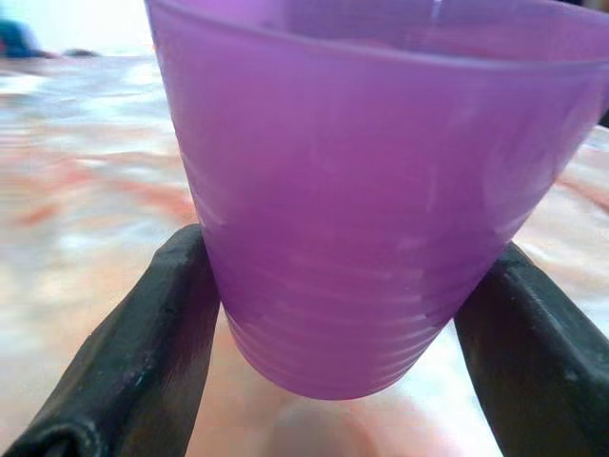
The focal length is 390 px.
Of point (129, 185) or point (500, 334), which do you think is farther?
point (129, 185)

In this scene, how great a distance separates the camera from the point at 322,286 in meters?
0.060

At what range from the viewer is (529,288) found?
0.215 ft

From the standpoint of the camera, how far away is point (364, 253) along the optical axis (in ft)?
0.182

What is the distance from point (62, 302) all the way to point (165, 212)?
0.263ft

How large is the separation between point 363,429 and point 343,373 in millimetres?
54

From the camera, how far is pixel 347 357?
0.075m

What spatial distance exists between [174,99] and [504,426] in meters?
0.078

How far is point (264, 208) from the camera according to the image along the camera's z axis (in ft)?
0.181

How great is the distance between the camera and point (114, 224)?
22.5 centimetres

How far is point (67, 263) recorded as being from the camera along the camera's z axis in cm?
19.4

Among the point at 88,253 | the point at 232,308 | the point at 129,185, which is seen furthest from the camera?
the point at 129,185

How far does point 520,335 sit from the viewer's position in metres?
0.063

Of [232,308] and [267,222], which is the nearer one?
[267,222]

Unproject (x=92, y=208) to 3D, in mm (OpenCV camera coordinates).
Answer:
(-138, -11, 242)

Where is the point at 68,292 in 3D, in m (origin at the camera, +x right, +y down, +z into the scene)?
(-0.112, 0.031, 0.176)

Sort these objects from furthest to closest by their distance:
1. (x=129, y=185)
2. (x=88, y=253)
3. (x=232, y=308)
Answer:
1. (x=129, y=185)
2. (x=88, y=253)
3. (x=232, y=308)

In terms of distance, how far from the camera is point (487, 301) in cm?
7.2

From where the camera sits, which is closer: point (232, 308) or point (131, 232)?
point (232, 308)

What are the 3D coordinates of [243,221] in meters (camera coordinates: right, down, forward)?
(-0.010, -0.001, 0.058)

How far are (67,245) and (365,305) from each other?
0.660ft

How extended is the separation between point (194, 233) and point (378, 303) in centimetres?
4.2

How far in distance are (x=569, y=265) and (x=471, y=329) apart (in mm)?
170
